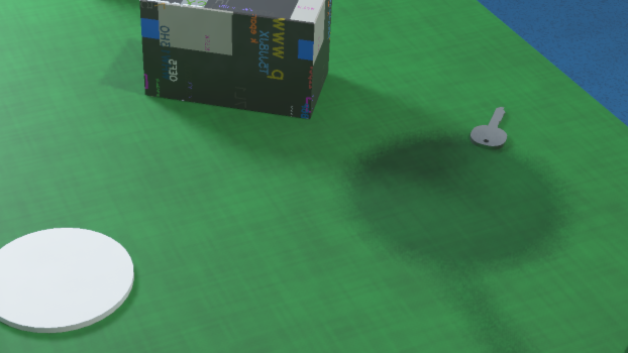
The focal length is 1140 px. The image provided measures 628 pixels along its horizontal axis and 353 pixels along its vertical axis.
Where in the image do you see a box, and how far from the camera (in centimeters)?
(236, 37), 76.5 centimeters

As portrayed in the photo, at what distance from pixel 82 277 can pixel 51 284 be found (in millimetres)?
17

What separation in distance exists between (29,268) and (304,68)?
23.3 centimetres

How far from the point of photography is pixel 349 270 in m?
0.665

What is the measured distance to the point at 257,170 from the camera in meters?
0.741

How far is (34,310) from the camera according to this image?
62.2 centimetres

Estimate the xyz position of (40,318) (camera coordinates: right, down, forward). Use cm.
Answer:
(-14.8, 7.7, 61.7)

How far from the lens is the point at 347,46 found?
0.875 meters

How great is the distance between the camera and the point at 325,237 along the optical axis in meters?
0.688

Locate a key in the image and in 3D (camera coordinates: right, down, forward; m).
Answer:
[490, 133], at (0.121, -0.029, 0.781)

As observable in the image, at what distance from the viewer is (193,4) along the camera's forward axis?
29.94 inches

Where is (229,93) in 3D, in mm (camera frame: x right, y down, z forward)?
(-59, -58, 792)

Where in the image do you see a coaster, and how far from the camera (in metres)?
(57, 280), 0.642 metres

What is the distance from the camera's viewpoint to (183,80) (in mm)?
794

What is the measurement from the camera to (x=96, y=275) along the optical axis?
646mm
